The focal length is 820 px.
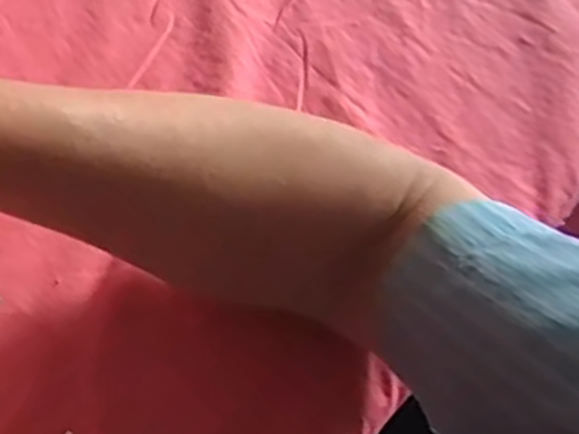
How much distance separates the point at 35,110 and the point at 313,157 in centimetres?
12.4

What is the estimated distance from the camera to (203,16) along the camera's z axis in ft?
1.64

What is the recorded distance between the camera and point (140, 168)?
1.073 feet

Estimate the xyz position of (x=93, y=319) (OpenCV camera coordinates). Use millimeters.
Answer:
(-101, 53, 415)

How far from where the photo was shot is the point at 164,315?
41.9 cm

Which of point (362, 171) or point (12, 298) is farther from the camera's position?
point (12, 298)

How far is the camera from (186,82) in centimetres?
48.3

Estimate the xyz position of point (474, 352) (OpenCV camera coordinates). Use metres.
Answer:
(0.065, 0.049, 0.326)

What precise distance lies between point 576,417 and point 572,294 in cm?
4.4

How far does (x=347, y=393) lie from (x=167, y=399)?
9.2cm

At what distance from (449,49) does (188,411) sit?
0.892ft

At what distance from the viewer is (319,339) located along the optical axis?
16.99 inches

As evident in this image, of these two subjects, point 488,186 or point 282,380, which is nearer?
point 282,380

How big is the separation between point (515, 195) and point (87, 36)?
0.864 ft

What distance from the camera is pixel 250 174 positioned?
350mm

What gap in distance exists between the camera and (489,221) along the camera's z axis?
361mm

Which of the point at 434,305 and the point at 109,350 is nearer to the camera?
the point at 434,305

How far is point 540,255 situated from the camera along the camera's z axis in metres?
0.34

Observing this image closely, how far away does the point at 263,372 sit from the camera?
427 mm

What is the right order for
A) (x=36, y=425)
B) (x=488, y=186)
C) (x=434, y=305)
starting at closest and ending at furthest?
(x=434, y=305) → (x=36, y=425) → (x=488, y=186)

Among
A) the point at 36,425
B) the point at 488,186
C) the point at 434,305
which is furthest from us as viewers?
the point at 488,186

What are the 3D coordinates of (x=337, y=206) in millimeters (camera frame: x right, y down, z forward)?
(19, -5, 363)

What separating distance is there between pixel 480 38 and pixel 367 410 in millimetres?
241
